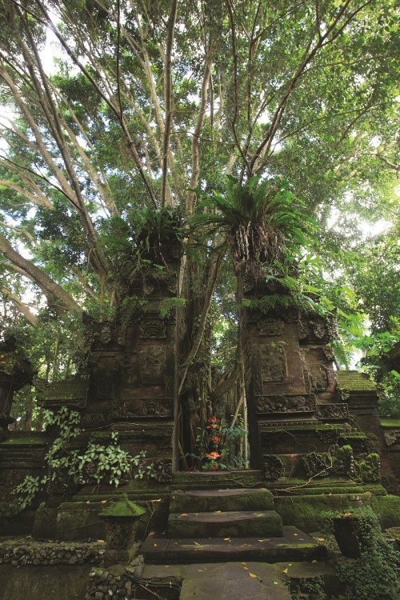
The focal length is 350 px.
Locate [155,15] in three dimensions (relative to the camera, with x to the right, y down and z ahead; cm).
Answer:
(-90, -575, 714)

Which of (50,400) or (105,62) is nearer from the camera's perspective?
(50,400)

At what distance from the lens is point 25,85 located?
823 cm

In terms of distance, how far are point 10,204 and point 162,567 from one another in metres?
13.5

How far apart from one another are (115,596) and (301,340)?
3.81 m

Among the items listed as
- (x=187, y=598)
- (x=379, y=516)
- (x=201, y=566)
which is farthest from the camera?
(x=379, y=516)

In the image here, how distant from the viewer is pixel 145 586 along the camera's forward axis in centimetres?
260

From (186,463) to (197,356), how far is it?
209cm

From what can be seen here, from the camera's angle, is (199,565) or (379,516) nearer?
(199,565)

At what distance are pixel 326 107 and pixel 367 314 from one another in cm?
491

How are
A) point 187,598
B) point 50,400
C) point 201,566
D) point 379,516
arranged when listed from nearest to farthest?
point 187,598
point 201,566
point 379,516
point 50,400

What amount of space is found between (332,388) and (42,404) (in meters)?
4.04

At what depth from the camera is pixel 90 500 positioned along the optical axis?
3.98 m

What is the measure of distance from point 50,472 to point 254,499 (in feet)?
8.43

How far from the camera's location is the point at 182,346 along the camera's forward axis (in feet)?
24.4

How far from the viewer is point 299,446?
447 centimetres

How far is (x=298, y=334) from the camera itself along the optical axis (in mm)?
5250

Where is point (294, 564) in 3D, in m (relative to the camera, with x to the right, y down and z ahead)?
(0.77, 2.16, 2.88)

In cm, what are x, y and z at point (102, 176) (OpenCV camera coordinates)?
(-297, -374, 1069)

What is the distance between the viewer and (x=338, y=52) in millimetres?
6852

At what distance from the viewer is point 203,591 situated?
7.98ft

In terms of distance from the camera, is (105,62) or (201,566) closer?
(201,566)

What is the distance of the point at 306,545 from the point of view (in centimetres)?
304
